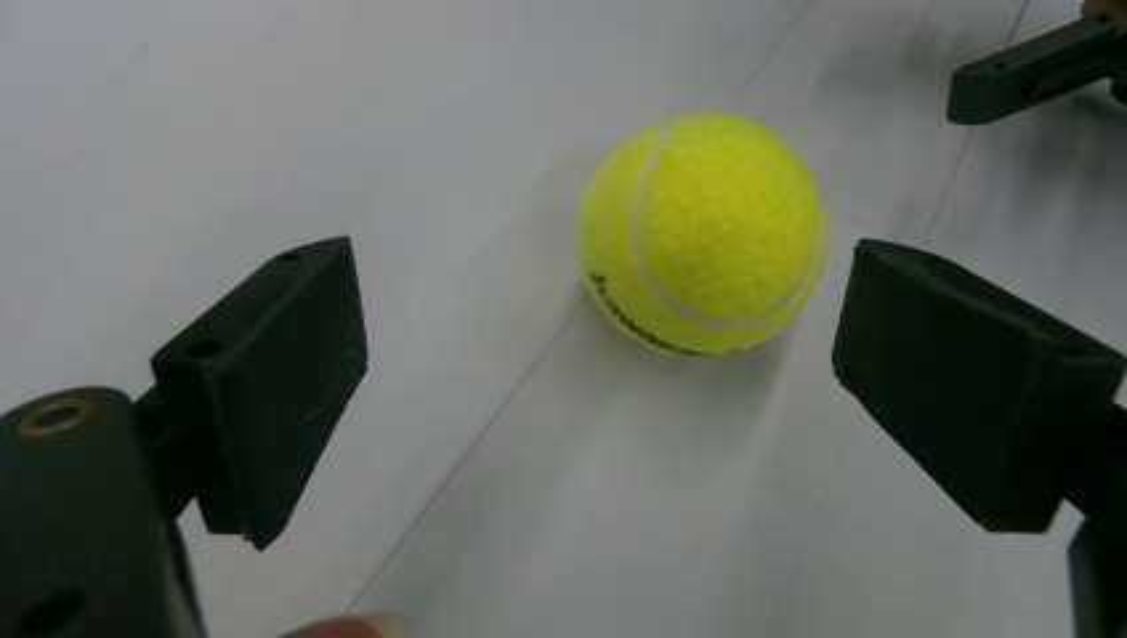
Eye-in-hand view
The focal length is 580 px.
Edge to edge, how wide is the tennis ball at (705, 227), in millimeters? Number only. 61
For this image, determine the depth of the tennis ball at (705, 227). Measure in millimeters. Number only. 134
